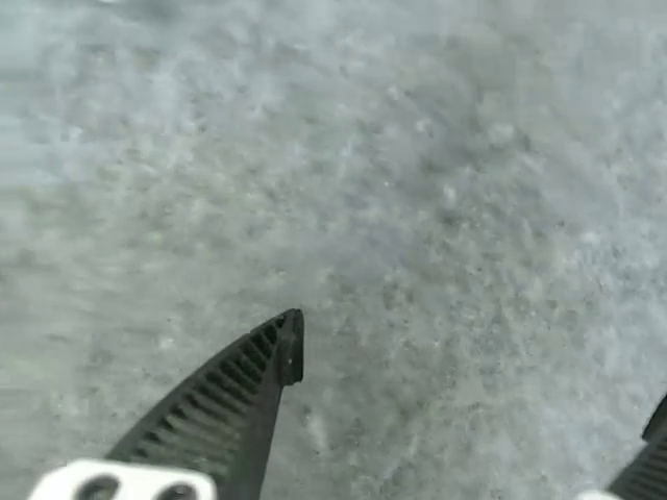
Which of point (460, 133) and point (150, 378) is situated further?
point (460, 133)

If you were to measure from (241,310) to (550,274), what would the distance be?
0.329 ft

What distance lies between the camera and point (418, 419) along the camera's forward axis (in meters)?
0.143

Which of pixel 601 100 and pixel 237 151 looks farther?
pixel 601 100

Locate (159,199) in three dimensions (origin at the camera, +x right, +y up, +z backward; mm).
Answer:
(-50, 14, -129)

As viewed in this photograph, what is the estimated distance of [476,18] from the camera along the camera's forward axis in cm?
15.5

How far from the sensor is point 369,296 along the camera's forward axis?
0.141 metres

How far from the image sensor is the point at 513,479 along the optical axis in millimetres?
148

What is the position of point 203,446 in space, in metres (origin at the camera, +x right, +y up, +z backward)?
(-0.025, -0.035, -0.084)

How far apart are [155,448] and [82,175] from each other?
0.079 metres

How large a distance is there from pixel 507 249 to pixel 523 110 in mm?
47

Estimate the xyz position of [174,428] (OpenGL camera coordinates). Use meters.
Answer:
(-0.031, -0.033, -0.086)

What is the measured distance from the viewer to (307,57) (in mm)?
141

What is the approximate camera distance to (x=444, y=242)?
0.148m

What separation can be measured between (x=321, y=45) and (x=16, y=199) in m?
0.094

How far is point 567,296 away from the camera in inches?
6.16

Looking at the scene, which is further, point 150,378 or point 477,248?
point 477,248

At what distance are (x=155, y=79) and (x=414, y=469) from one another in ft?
0.443

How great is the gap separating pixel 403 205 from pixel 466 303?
3.7 centimetres

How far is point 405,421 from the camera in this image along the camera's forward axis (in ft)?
0.464

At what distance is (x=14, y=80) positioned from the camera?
0.123 metres
